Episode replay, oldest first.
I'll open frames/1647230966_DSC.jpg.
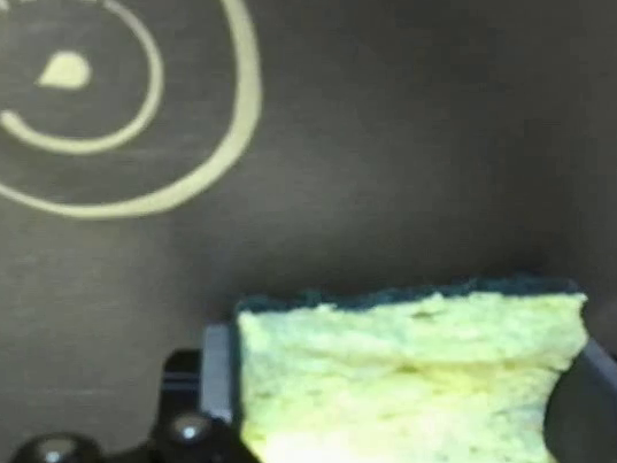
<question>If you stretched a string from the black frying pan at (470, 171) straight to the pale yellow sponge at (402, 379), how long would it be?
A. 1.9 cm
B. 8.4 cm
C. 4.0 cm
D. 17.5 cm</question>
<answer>C. 4.0 cm</answer>
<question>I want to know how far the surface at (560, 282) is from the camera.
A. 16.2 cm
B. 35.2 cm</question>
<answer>A. 16.2 cm</answer>
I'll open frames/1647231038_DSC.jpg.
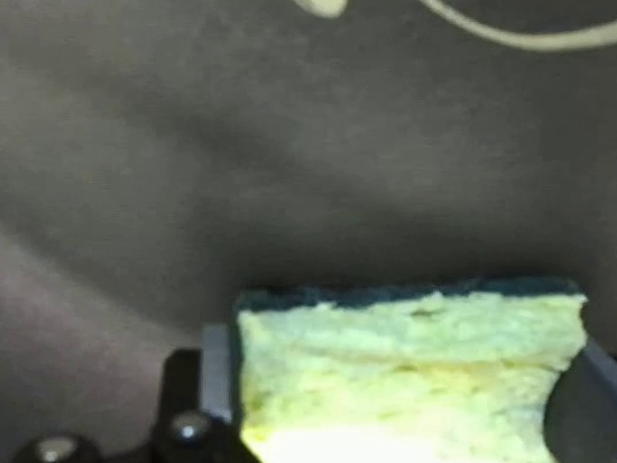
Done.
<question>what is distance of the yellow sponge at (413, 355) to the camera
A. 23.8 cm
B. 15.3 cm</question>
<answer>B. 15.3 cm</answer>
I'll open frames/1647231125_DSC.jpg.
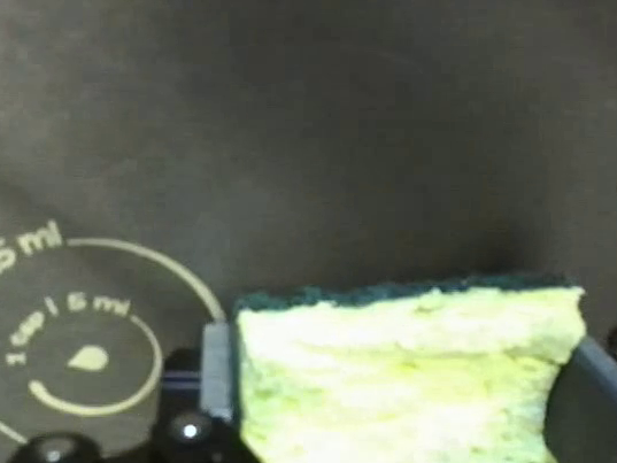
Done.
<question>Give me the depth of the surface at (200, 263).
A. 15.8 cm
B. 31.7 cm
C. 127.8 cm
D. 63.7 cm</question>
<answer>A. 15.8 cm</answer>
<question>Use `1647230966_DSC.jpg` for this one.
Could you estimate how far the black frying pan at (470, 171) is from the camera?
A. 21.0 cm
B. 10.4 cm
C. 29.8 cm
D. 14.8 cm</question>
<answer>D. 14.8 cm</answer>
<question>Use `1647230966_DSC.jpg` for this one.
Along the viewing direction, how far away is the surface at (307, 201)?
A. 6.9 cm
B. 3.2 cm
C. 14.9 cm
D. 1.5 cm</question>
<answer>C. 14.9 cm</answer>
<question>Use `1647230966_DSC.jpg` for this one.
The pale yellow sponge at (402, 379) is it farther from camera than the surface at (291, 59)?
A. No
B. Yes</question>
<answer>B. Yes</answer>
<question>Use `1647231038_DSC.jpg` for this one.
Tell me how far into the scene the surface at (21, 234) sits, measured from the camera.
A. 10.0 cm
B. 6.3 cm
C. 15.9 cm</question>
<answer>C. 15.9 cm</answer>
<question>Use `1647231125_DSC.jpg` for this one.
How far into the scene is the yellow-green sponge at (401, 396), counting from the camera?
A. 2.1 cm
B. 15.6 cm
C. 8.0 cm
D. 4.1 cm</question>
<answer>B. 15.6 cm</answer>
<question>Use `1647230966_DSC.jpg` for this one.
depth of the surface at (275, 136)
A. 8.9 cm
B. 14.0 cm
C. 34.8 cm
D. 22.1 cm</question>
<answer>B. 14.0 cm</answer>
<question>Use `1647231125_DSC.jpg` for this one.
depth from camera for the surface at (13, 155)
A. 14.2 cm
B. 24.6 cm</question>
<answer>A. 14.2 cm</answer>
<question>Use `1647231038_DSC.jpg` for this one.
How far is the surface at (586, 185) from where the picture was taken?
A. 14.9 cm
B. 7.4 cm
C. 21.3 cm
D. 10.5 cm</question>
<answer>A. 14.9 cm</answer>
